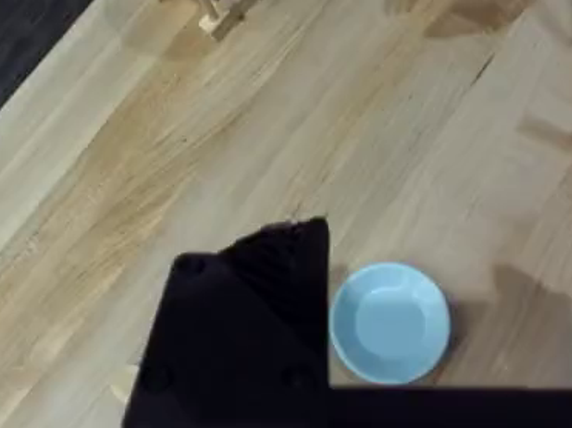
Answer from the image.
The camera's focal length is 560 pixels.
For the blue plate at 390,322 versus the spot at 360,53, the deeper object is the spot at 360,53.
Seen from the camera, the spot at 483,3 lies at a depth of 43 centimetres.
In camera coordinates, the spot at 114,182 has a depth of 44 centimetres.
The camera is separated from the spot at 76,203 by 45 centimetres.
